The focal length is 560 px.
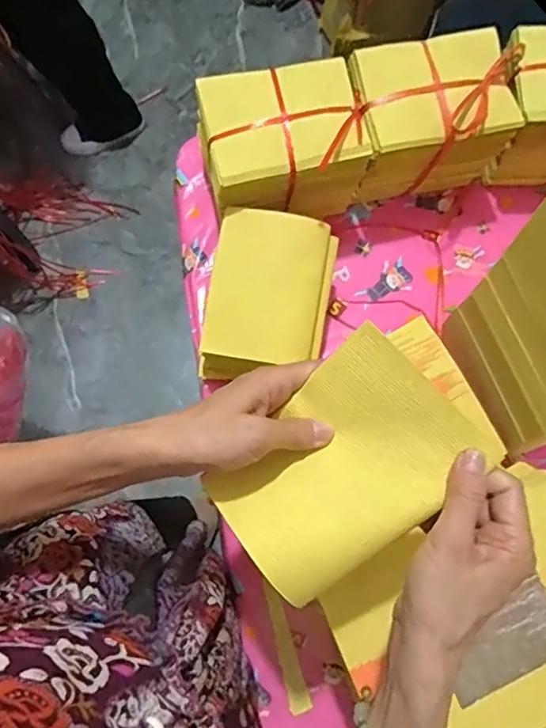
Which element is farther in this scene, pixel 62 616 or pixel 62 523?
pixel 62 523

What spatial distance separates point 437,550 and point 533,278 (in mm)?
271

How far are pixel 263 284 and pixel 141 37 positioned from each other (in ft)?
4.51

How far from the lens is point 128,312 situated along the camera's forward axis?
1.46 meters

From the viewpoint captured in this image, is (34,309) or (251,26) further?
(251,26)

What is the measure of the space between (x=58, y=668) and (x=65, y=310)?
1314 millimetres

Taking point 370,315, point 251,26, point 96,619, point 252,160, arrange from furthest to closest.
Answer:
point 251,26, point 370,315, point 252,160, point 96,619

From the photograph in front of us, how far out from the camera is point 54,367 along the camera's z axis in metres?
1.38

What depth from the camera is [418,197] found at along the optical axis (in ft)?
2.37

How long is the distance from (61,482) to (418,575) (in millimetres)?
221

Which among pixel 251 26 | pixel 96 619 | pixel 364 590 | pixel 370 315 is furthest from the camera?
pixel 251 26

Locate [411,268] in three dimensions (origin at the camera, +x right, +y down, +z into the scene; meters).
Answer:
(0.174, -0.120, 0.702)

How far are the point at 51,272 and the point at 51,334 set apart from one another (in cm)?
17.0

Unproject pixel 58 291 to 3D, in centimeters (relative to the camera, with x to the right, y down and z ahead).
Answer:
(-56.2, -19.0, 145.9)

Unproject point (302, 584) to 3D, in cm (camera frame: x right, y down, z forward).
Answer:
(1.9, 14.0, 35.3)

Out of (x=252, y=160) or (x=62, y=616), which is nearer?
(x=62, y=616)

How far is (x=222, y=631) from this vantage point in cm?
48.1

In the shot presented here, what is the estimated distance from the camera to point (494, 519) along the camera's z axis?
344mm

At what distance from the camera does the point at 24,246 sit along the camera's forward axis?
1.44 meters

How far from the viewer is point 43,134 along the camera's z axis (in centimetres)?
150.5

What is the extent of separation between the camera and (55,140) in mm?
1512

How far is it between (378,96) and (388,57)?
0.05 m

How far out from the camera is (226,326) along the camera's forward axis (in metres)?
0.59
